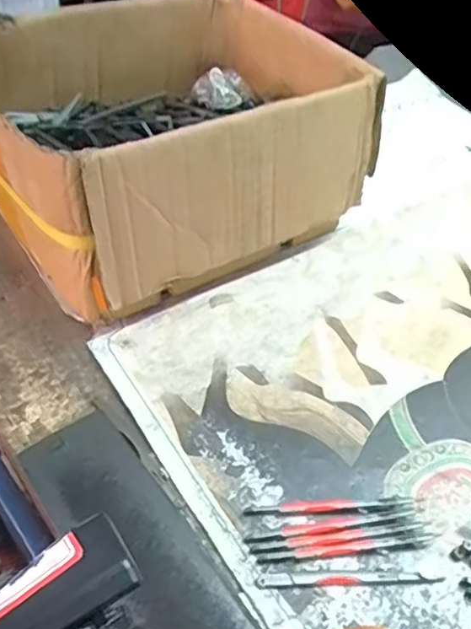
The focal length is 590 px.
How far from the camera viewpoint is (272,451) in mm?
385

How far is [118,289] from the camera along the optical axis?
0.401 metres

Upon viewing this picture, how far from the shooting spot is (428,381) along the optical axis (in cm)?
43.9

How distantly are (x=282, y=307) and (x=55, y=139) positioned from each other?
0.732 feet

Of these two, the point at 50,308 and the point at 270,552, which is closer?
the point at 270,552

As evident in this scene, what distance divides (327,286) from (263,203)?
9.6 cm

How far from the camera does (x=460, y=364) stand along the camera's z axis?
0.453 m

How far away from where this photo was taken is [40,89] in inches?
20.34

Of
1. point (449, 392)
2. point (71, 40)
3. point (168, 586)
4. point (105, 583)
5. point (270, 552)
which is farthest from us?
point (71, 40)

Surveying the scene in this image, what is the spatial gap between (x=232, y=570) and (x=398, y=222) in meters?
0.369

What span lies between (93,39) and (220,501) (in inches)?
15.98

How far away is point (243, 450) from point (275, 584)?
8.6 cm

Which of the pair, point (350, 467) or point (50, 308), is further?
point (50, 308)

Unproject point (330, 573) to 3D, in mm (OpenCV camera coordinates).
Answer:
(54, 147, 331)

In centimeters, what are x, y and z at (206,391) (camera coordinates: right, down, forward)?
(-2.1, 5.4, 41.2)

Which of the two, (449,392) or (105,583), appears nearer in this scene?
(105,583)

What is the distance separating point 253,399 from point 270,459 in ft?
0.153

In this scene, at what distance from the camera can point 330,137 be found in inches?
17.95

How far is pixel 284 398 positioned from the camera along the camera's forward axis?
16.35 inches

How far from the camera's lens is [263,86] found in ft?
1.864

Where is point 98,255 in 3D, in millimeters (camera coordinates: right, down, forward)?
(-89, -38, 384)

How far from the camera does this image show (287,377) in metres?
0.427

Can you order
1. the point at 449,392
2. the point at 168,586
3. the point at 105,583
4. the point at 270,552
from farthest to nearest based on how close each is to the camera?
the point at 449,392 > the point at 270,552 > the point at 168,586 > the point at 105,583
